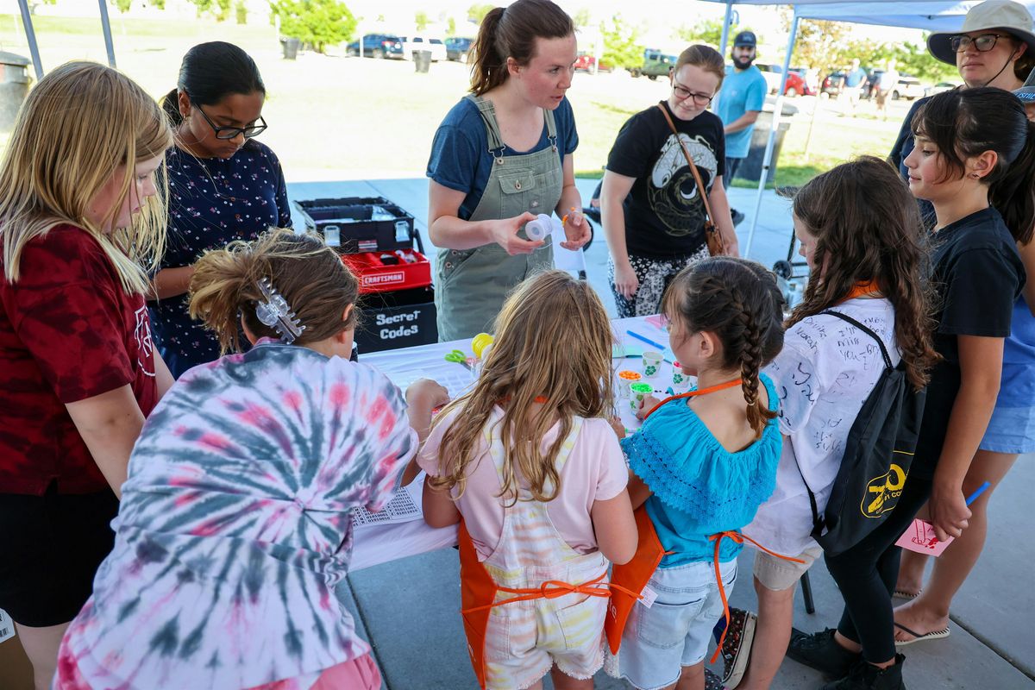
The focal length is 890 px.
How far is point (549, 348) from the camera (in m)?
1.459
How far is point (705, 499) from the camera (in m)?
1.542
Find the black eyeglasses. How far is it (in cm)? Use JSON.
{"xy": [233, 130], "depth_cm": 183.9}
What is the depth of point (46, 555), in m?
1.428
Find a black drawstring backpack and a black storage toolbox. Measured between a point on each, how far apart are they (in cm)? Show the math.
Black drawstring backpack: at (870, 457), depth ≈ 166.8 cm
Black storage toolbox: at (360, 223), depth ≈ 276.5 cm
Difference in the image plane ≈ 128.6 cm
Depth difference = 276.5 - 166.8 = 109.7 cm
Distance = √(difference in the image plane² + depth difference²) = √(128.6² + 109.7²) = 169.0 cm
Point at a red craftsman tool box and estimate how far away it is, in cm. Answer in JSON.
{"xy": [379, 267], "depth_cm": 268.3}
